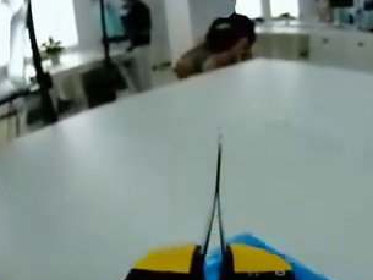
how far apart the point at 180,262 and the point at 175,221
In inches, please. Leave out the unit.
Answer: 8.4
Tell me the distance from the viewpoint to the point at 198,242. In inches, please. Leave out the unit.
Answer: 10.2
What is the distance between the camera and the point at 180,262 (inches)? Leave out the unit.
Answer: 3.4
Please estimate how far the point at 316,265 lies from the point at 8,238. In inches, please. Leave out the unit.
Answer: 14.6
